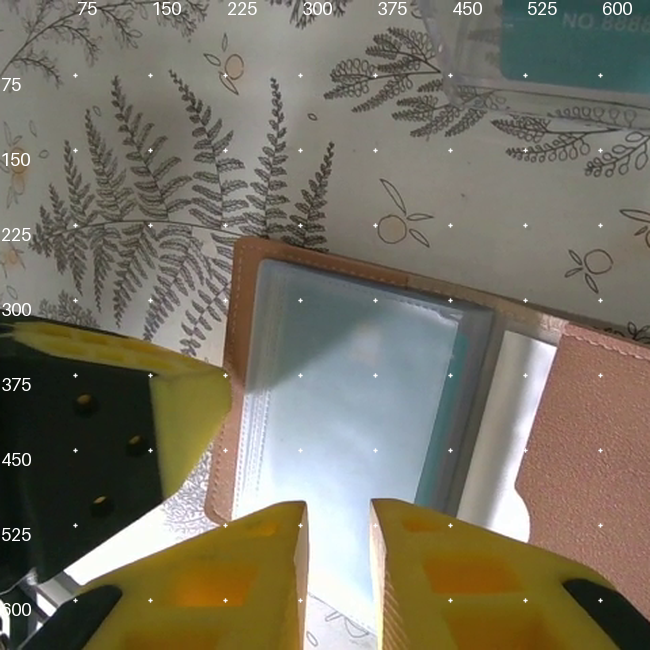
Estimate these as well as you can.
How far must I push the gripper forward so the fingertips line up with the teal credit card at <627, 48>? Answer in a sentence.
In the gripper's forward direction, the gap from the tips to the teal credit card at <627, 48> measures 50 mm.
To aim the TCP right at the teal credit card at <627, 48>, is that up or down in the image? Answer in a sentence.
Pointing the TCP at the teal credit card at <627, 48> means moving it in the image up.
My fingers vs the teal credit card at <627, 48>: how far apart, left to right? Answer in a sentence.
Seen from the wrist camera, the teal credit card at <627, 48> is offset from the fingertips by 59 mm right.
